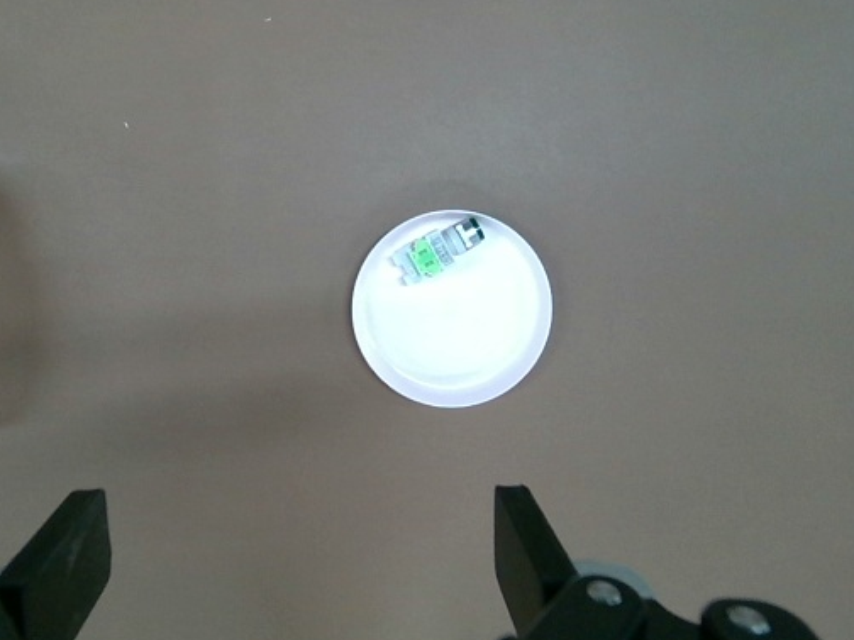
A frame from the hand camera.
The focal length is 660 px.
Give your best guess for how wide the small white plate at [454, 339] is. [cm] 18.5 cm.
